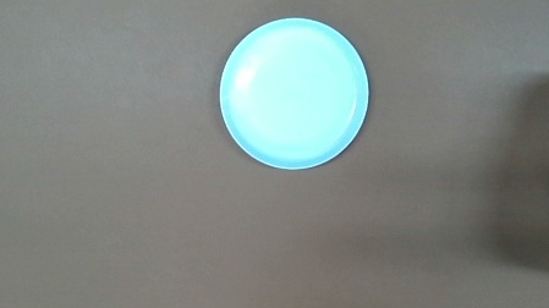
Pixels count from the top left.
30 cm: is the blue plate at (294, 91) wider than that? no
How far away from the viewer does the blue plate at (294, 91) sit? 60.2 cm
